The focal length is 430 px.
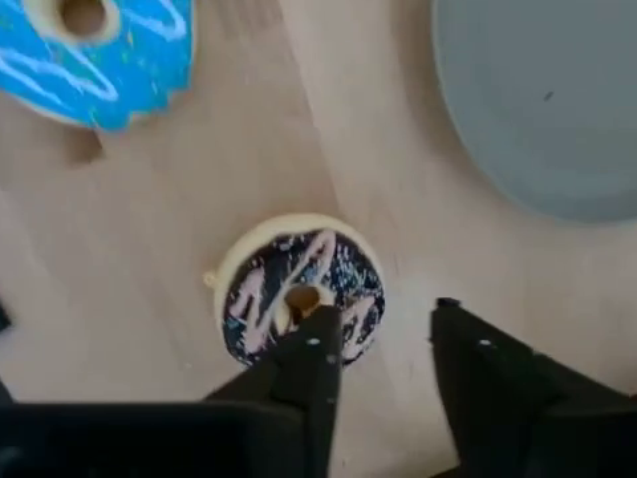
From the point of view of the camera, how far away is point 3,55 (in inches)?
6.55

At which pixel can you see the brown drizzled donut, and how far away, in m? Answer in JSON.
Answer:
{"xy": [301, 299], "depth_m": 0.222}

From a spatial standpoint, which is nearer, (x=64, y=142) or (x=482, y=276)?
(x=64, y=142)

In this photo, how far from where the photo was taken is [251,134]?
0.21m

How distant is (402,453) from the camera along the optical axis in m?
0.28

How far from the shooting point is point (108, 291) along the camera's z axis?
226 mm

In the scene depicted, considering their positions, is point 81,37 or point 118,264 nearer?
point 81,37

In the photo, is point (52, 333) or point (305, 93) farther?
point (52, 333)

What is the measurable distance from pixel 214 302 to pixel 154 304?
1.32 inches

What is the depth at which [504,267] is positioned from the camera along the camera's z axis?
0.830ft

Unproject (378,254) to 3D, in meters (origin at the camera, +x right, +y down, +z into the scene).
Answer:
(0.034, 0.009, 0.239)

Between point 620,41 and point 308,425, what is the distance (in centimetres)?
25.8

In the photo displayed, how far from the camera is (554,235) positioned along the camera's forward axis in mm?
251

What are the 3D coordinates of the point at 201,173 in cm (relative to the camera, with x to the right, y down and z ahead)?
(-5.7, -3.2, 21.4)

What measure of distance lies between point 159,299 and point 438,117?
175 mm

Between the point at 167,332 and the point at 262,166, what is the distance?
104mm

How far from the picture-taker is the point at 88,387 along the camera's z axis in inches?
9.48

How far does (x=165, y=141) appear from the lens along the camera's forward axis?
207mm
